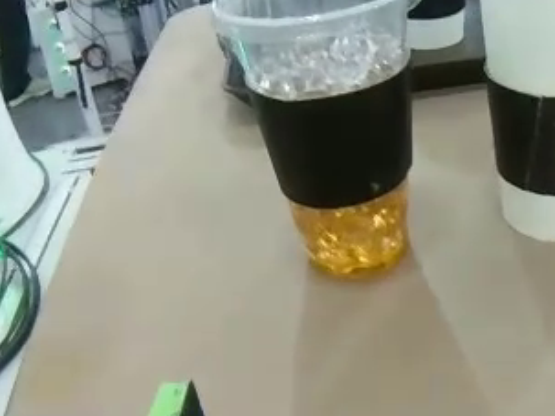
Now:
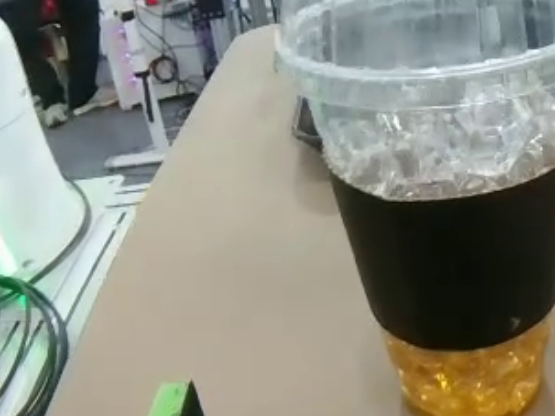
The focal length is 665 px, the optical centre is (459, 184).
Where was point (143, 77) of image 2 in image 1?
[77, 65]
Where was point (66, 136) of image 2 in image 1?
hidden
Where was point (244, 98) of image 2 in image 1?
[182, 67]
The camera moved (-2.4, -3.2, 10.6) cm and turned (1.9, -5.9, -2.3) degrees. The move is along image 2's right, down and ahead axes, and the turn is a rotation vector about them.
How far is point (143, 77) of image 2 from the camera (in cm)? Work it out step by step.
Same point in image 1: (77, 65)
Lens distortion: too large to triangulate
Estimated depth ~ 230.7 cm
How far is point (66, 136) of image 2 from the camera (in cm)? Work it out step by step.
Same point in image 1: hidden, so can't triangulate
Estimated depth ~ 265.0 cm
